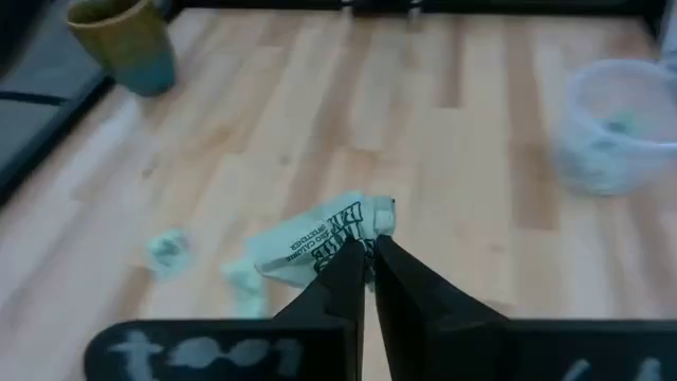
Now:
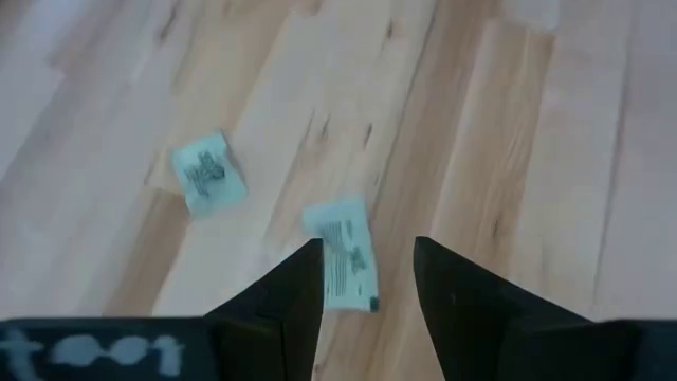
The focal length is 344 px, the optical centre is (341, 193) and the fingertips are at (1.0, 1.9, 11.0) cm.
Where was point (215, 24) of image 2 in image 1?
[180, 165]
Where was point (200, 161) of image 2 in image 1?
[163, 244]
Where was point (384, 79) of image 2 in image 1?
[278, 189]
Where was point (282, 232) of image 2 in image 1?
[211, 282]
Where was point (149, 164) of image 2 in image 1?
[128, 252]
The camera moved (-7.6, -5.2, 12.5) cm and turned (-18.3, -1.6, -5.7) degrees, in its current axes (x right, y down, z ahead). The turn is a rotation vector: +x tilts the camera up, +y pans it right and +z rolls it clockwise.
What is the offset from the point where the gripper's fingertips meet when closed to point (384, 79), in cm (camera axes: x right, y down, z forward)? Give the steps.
Same point in image 1: (278, 189)
Lens distortion: small
With the camera's turn undone = (278, 189) rotated by (18.3, 1.6, 5.7) degrees = (291, 69)
Shift in x = 291 - 384 = -93 px
Pixels from centre = 291 - 341 = -50 px
Depth = (focal length * move right - pixels from centre * move ahead) / shift = (344 * (-7.6) - (-50) * 12.5) / (-93) = (-2614.4 - (-625)) / (-93) = -1989.4 / (-93) = 21.4 cm
Right of the camera = (x - centre x) * depth / focal length = (384 - 341) * 21.4 / 344 = 2.7 cm
Down from the camera = (y - centre y) * depth / focal length = (79 - 193) * 21.4 / 344 = -7.1 cm
From the fingertips = (right, down, depth) - fingertips = (2.7, -7.1, 21.4) - (1.0, 1.9, 11.0) = (1.7, -9.0, 10.4) cm
Between the fingers? no
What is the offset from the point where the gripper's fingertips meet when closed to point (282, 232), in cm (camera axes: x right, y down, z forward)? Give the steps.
Same point in image 1: (211, 282)
Lens distortion: small
With the camera's turn undone = (211, 282) rotated by (18.3, 1.6, 5.7) degrees = (222, 158)
Shift in y = 158 - 232 = -74 px
Pixels from centre = 158 - 193 = -35 px
Depth = (focal length * move down - pixels from centre * move ahead) / shift = (344 * (-5.2) - (-35) * 12.5) / (-74) = (-1788.8 - (-437.5)) / (-74) = -1351.3 / (-74) = 18.3 cm
Right of the camera = (x - centre x) * depth / focal length = (282 - 341) * 18.3 / 344 = -3.1 cm
Down from the camera = (y - centre y) * depth / focal length = (232 - 193) * 18.3 / 344 = 2.1 cm
From the fingertips = (right, down, depth) - fingertips = (-3.1, 2.1, 18.3) - (1.0, 1.9, 11.0) = (-4.1, 0.2, 7.3) cm
Between the fingers? no
